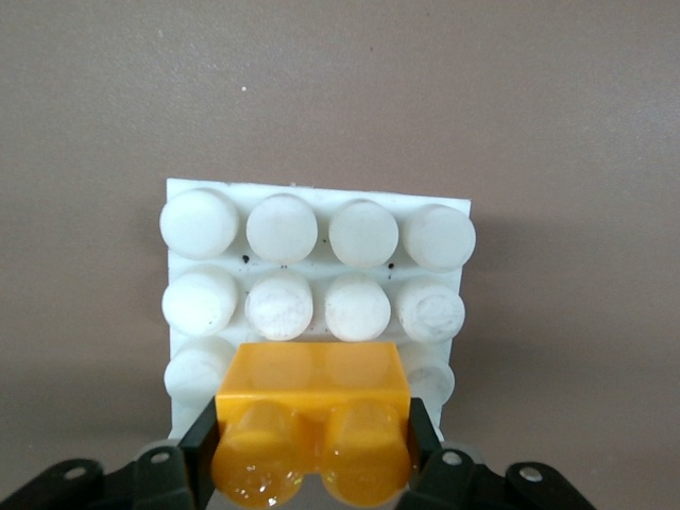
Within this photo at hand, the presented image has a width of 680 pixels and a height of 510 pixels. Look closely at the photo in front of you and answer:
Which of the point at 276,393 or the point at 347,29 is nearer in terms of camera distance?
the point at 276,393

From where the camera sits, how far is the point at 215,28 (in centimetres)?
16.1

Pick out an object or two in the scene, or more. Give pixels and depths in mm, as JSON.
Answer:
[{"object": "yellow block", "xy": [313, 425], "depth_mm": 129}]

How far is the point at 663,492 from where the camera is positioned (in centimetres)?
23.3

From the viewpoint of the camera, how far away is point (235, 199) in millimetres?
171

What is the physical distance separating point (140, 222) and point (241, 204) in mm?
46

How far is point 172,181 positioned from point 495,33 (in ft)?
0.486

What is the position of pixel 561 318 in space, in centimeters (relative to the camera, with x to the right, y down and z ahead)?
(10.8, 2.9, 20.2)

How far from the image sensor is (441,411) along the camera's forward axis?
0.205 metres

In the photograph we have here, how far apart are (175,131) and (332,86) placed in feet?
0.220

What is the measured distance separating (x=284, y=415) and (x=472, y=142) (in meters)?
0.135

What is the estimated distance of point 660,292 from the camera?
20.4 cm

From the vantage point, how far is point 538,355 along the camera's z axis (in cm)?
20.6

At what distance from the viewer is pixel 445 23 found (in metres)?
0.168

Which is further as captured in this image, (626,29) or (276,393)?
(626,29)

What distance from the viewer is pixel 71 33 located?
157 millimetres

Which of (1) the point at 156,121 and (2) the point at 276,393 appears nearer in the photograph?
(2) the point at 276,393

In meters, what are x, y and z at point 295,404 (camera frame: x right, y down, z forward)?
(-0.015, 0.045, 0.128)
